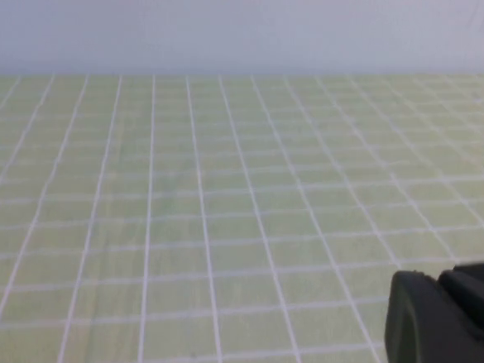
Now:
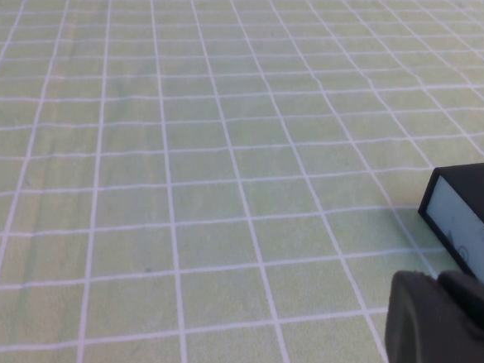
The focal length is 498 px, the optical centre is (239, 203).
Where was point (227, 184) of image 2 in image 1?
[262, 274]
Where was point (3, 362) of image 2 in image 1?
out of view
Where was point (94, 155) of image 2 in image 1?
[143, 247]
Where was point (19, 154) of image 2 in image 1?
[78, 247]
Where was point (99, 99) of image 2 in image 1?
[147, 195]
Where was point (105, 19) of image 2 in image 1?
[150, 120]
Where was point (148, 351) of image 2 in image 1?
out of view
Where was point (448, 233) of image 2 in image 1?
hidden
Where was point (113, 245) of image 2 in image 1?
[162, 333]
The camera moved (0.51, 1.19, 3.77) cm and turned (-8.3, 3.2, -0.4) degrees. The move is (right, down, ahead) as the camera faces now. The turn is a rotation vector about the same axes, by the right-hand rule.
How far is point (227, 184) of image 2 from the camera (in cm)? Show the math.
Match in image 1: (262, 274)
Lens distortion: small
Corrected for the turn = (262, 274) rotated by (8.3, -3.2, 0.4) degrees = (234, 201)
Shift in y = 201 - 184 = 17 px
Pixels from centre = 201 - 203 = -2 px
Depth = (focal length * move down - pixels from centre * move ahead) / shift = (498 * 1.19 - (-2) * 3.77) / 17 = (592.62 - (-7.54)) / 17 = 600.16 / 17 = 35.3 cm
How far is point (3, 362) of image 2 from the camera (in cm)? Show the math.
Match in image 1: out of view, so can't triangulate
Estimated depth ~ 23.5 cm
